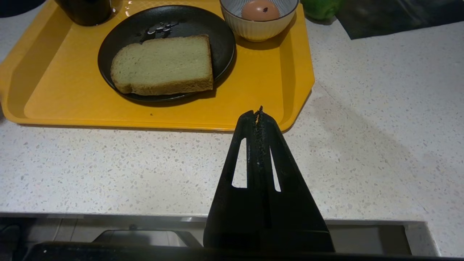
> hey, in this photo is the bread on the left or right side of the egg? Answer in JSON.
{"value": "left"}
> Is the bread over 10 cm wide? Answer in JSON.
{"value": true}
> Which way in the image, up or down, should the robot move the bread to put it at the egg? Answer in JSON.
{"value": "up"}
